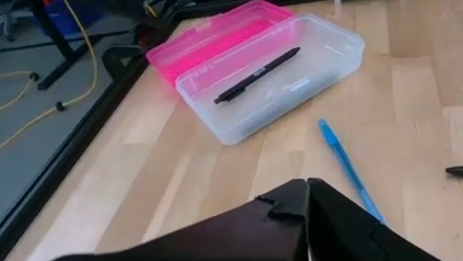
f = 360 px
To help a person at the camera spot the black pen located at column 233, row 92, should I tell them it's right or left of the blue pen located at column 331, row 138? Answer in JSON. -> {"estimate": "left"}
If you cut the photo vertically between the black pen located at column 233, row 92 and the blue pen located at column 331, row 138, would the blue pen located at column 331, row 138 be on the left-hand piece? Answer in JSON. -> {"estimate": "no"}
